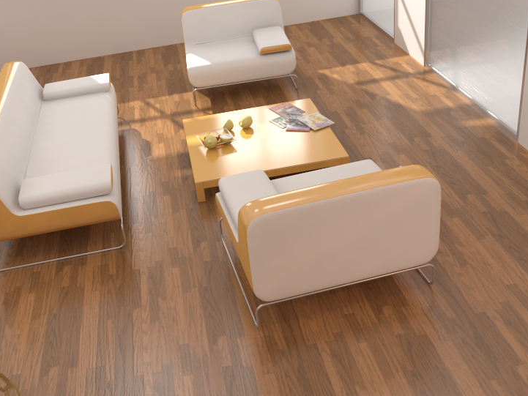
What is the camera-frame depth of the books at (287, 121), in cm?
473.2
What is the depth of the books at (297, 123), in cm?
464.7
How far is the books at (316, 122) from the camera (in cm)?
463.2
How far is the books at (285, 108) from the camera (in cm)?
488.1
